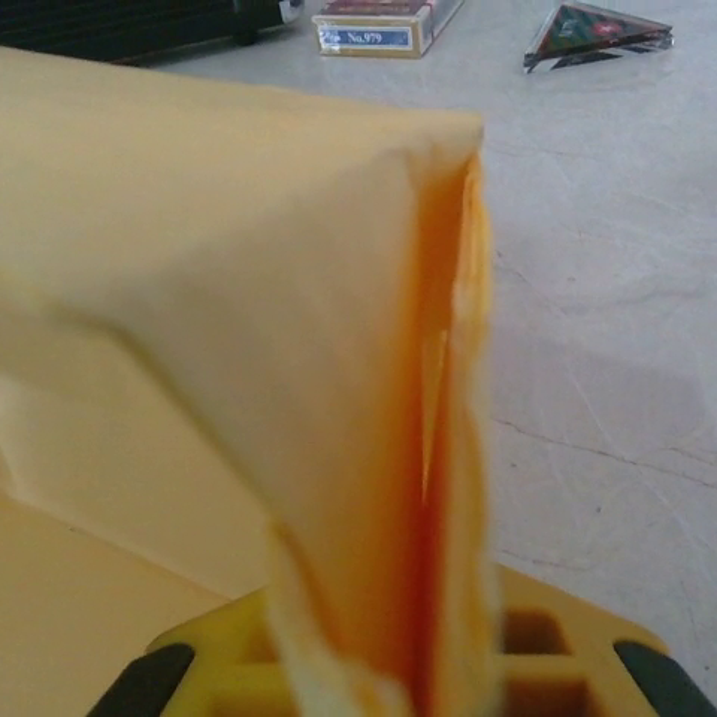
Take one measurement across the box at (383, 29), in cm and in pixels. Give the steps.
Real span ≈ 6.6 cm
Edge pixels: (317, 29), (442, 29)
Span in pixels = 442 − 317 = 125 px
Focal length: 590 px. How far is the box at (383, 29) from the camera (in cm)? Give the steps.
Distance from the camera = focal length × real span / span in pixels = 590 × 6.6 / 125 = 31.2 cm
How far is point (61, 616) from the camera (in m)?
0.127
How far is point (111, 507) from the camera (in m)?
0.138
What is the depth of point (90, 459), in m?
0.137
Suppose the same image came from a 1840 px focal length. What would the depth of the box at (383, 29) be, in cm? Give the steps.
Distance from the camera = focal length × real span / span in pixels = 1840 × 6.6 / 125 = 97.2 cm
